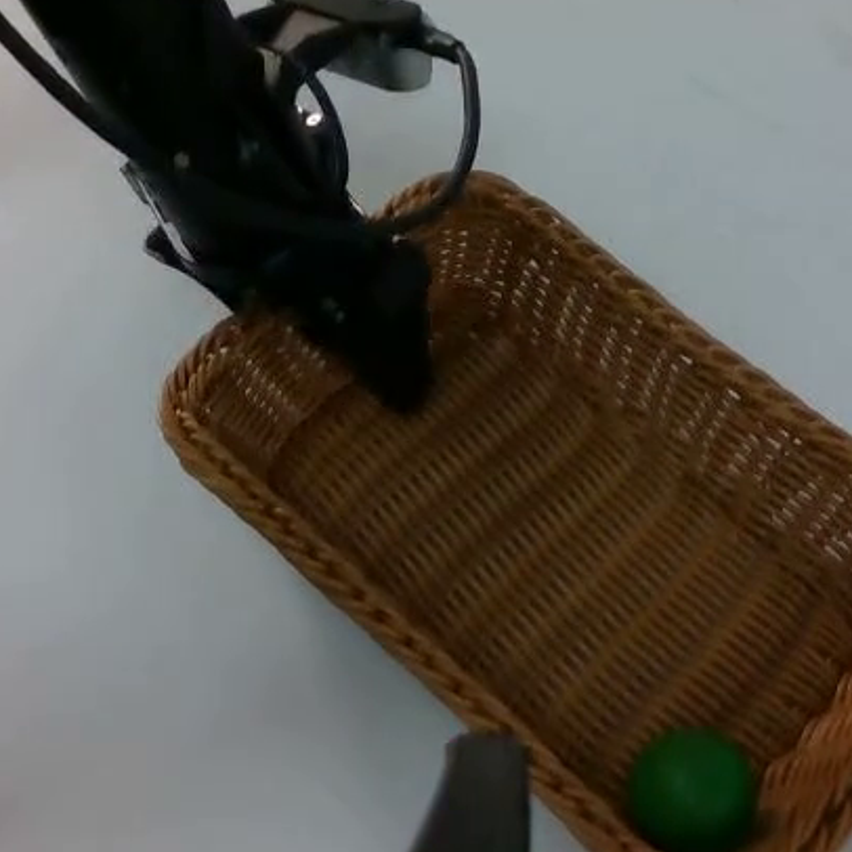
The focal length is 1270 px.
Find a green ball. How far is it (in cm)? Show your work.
Pixel: (695, 790)
Edges: (628, 796), (756, 796)
Span in pixels = 756 - 628 = 128 px
Actual span ≈ 4.3 cm
Distance = focal length × actual span / span in pixels = 1270 × 4.3 / 128 = 42.7 cm
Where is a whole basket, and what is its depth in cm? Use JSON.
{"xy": [576, 546], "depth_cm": 52.7}
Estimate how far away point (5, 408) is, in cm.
56.8
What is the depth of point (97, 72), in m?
0.405
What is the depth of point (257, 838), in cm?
47.0
